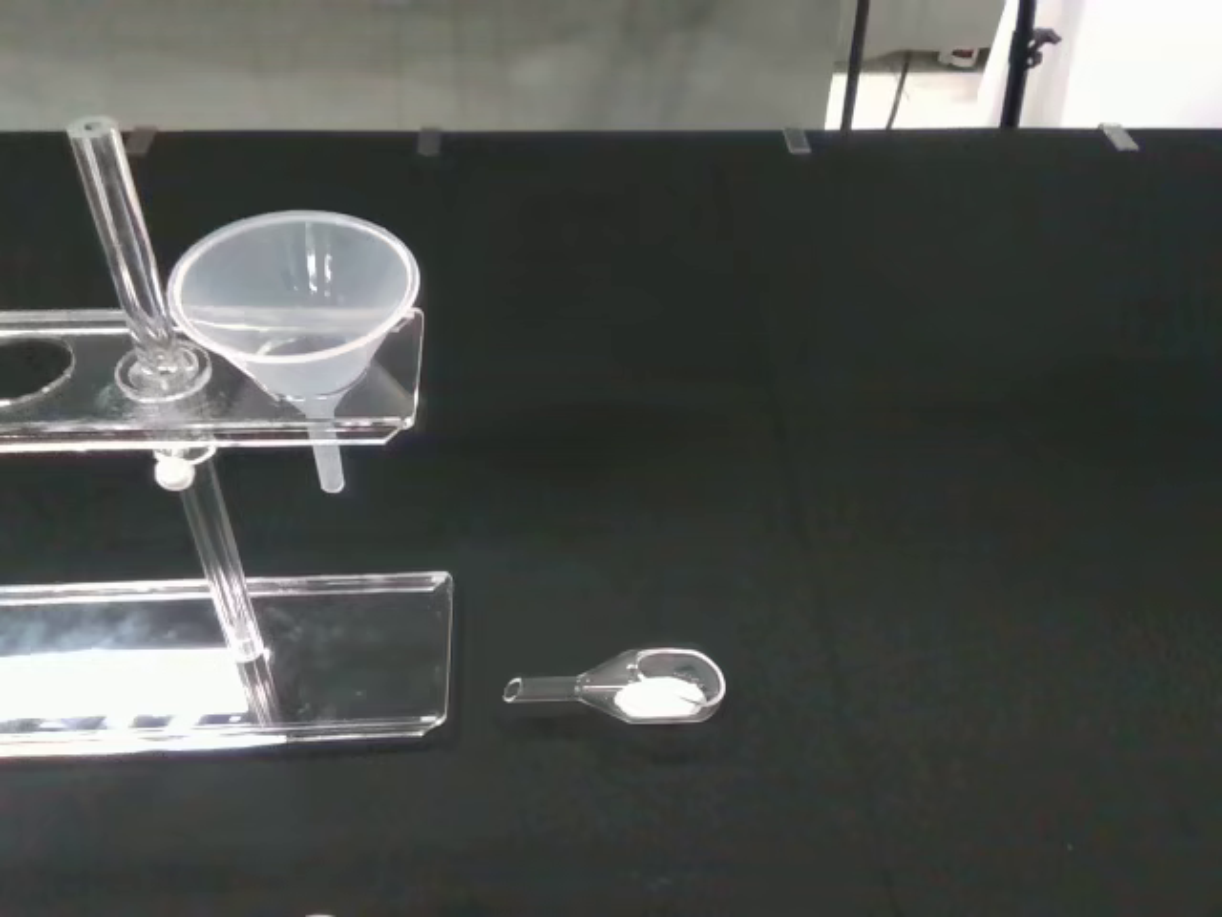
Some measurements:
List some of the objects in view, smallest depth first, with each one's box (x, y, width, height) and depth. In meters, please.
clear plastic funnel: [168, 210, 252, 283], 0.472 m
clear glass scoop: [504, 648, 222, 76], 0.567 m
clear acrylic funnel stand: [0, 118, 453, 639], 0.581 m

